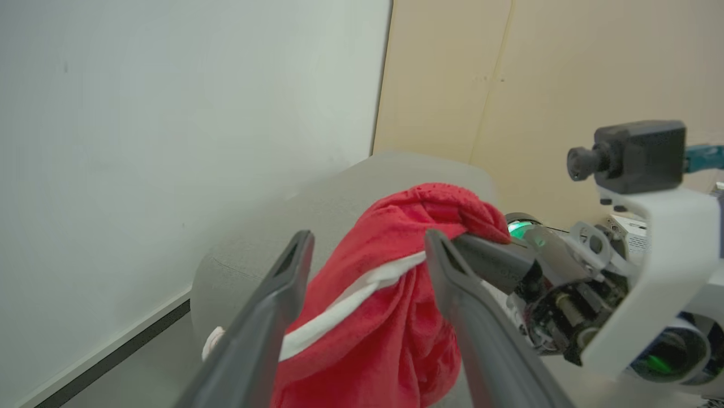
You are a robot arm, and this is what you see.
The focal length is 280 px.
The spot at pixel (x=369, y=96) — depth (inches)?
62.4
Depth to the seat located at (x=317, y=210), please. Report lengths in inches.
25.2
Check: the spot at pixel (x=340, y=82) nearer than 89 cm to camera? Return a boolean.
false
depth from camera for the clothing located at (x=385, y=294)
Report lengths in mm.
150
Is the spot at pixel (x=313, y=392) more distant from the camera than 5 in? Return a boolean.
true
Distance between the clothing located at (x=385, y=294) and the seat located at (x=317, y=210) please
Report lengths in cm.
50.8
